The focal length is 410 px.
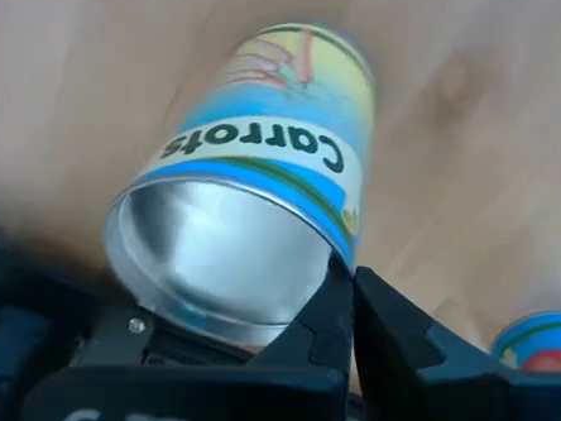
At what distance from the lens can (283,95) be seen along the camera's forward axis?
4.76 inches

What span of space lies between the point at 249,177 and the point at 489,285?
0.201 meters

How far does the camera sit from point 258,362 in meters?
0.060

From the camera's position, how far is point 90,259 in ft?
0.806

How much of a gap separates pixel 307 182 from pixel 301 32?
8.0 centimetres

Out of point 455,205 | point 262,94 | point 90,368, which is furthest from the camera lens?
point 455,205

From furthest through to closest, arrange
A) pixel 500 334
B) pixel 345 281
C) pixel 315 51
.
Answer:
1. pixel 500 334
2. pixel 315 51
3. pixel 345 281

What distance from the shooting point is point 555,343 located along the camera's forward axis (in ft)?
0.740

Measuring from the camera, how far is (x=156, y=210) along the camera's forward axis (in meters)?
0.127

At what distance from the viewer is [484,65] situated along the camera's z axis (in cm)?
17.3

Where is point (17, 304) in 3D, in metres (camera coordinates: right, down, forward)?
(-0.142, 0.051, 0.230)

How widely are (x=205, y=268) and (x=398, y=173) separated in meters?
0.114

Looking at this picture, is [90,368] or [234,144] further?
[234,144]

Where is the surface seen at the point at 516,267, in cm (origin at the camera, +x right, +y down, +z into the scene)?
(13.8, 3.3, 22.8)

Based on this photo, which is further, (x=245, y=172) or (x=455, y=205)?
(x=455, y=205)

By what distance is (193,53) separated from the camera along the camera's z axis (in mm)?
181

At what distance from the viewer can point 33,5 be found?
17.6 cm

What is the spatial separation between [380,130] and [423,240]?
0.071m

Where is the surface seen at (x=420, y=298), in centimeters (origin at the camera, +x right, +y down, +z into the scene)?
(8.6, 5.4, 24.5)

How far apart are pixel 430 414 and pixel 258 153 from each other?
68 millimetres

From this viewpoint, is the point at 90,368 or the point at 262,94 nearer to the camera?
the point at 90,368

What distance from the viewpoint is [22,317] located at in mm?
228

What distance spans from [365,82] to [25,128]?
163 mm
